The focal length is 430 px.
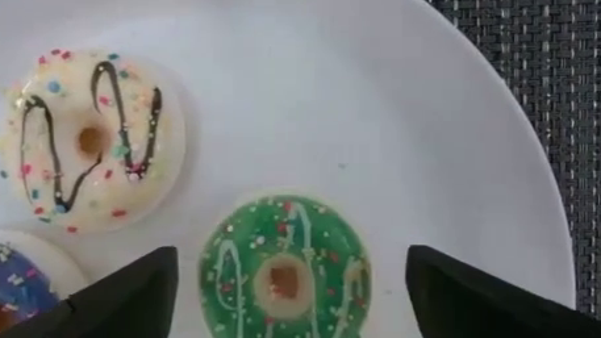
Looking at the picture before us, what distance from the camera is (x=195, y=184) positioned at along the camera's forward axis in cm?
12.4

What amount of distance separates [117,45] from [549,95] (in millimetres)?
131

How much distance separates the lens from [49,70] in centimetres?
10.4

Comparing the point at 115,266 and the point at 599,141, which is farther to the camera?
the point at 599,141

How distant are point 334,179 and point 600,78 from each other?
0.088 m

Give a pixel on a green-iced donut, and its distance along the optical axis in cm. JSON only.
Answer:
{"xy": [284, 280], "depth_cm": 10.8}

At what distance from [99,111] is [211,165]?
35mm

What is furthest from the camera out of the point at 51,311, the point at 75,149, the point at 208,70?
the point at 208,70

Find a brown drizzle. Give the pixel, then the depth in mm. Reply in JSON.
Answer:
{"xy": [150, 134], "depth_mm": 105}

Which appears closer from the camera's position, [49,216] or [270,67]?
[49,216]

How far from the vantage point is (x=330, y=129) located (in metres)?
0.129

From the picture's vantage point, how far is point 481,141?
0.391ft

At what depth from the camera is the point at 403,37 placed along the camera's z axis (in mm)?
117

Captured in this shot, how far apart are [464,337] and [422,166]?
0.058 meters

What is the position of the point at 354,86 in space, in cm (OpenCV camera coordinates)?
(1.5, -2.4, 12.9)

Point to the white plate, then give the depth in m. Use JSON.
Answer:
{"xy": [438, 109], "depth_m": 0.123}

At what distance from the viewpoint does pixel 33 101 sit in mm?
103

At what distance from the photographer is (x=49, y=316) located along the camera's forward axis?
0.064 metres

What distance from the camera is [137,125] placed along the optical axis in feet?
0.344

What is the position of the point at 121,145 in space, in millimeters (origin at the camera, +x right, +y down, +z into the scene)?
(-46, -6, 105)
